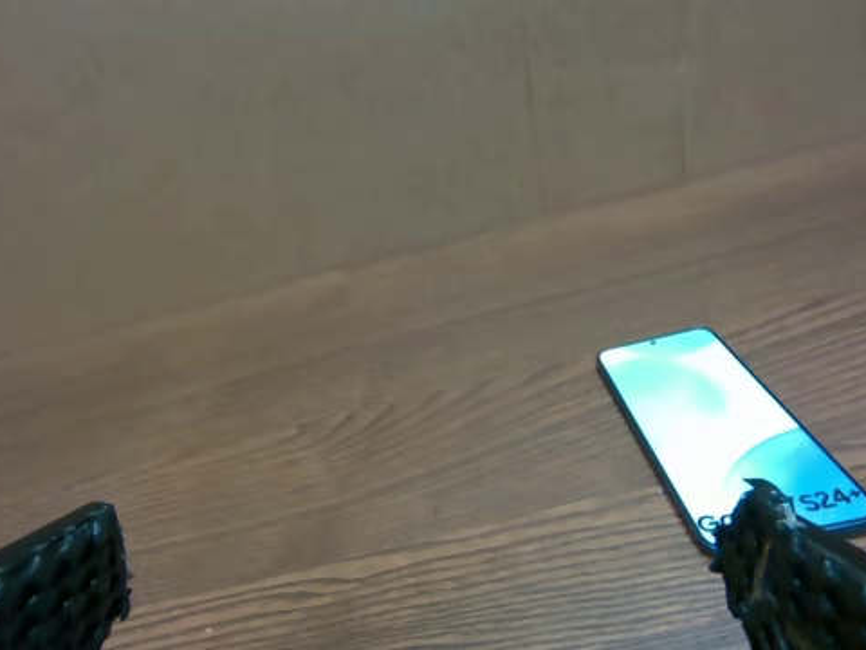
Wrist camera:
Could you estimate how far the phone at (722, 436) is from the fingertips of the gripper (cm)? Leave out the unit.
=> 25.8
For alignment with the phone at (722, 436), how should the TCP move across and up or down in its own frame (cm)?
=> 16.0 right and 10.8 down
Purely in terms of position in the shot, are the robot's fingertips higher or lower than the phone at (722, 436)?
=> lower
